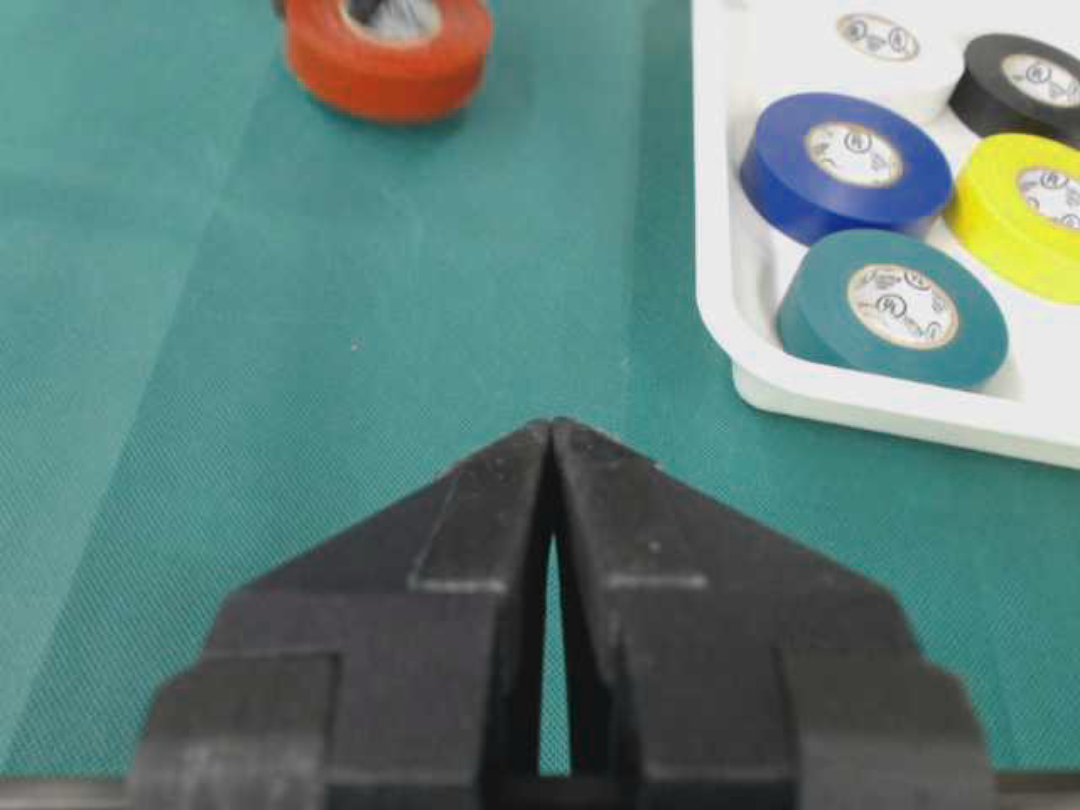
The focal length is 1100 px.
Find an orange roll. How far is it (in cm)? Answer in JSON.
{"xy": [390, 53], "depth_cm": 37.7}
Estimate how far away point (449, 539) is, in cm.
9.7
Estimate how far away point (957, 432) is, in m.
0.304
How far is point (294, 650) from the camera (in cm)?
8.4
